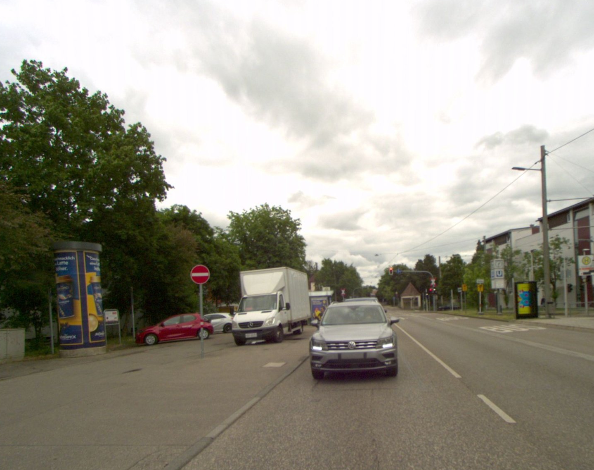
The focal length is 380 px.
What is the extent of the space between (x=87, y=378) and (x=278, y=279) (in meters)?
8.86

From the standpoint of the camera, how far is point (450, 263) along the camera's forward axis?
67.2 meters

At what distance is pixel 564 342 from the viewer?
1176 cm

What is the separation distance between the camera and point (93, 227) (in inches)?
832

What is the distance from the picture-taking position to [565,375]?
7085 mm

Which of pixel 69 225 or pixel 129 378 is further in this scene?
pixel 69 225

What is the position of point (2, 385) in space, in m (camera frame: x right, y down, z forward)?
(-7.59, 3.95, 10.11)

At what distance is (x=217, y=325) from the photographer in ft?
82.6

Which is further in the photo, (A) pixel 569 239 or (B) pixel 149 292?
(A) pixel 569 239

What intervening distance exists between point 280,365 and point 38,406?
5.37m

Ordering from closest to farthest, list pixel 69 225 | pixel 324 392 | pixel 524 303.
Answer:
pixel 324 392
pixel 69 225
pixel 524 303

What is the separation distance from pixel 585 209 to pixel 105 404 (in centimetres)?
4559

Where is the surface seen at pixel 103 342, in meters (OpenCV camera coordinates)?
(-7.24, 4.12, 14.58)

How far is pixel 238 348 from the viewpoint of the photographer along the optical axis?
15.7 metres

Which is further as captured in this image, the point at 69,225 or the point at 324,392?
the point at 69,225

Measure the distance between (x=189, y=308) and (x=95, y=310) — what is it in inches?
535

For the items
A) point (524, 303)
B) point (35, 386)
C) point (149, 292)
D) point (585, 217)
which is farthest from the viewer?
point (585, 217)

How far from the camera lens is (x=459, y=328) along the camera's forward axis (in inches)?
842

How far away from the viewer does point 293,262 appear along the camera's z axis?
55004 millimetres

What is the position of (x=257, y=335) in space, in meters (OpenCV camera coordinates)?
(-1.58, 4.11, 15.15)

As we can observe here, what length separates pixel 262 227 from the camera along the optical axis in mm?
56074

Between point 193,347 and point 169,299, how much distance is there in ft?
30.9

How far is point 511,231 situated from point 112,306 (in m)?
49.0
